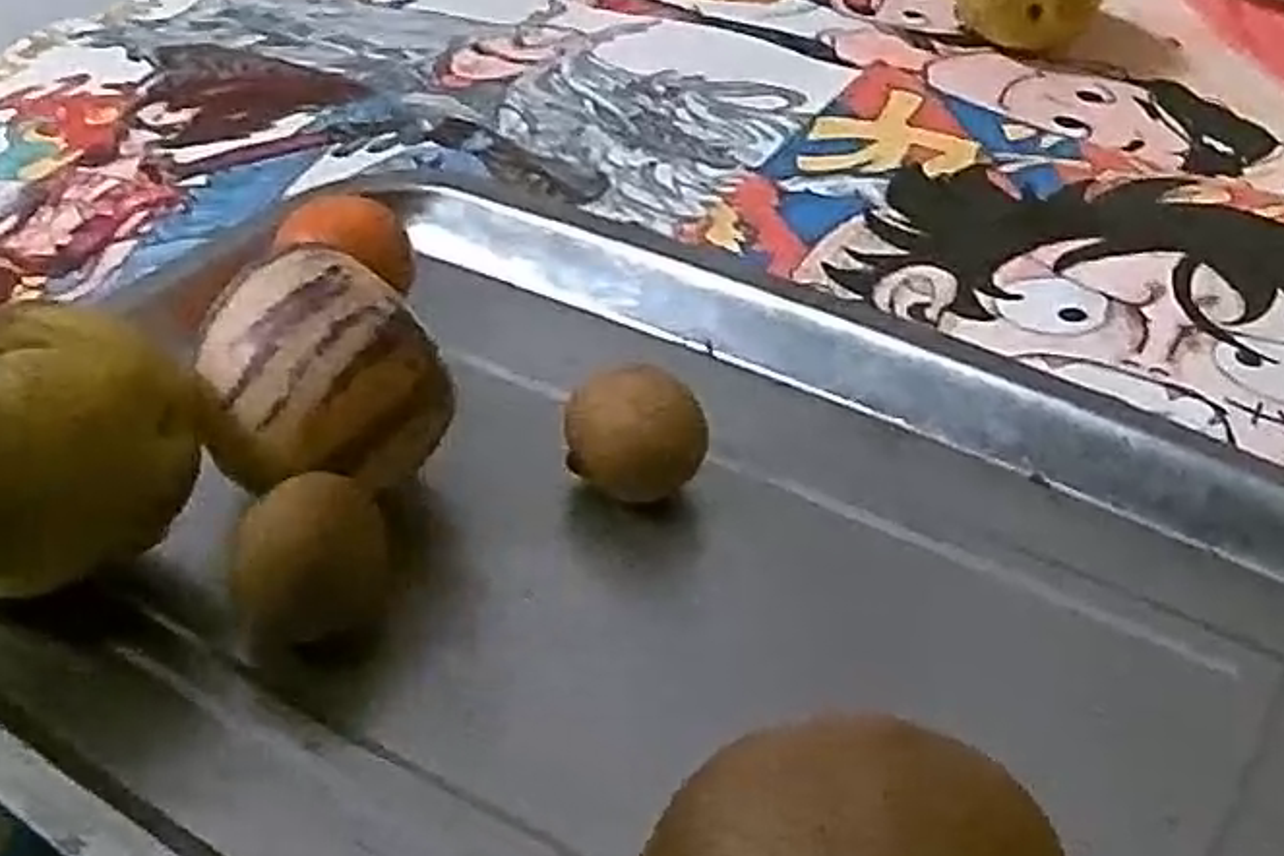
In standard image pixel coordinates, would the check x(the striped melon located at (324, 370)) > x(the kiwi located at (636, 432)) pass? no
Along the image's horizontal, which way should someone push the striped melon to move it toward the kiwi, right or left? right
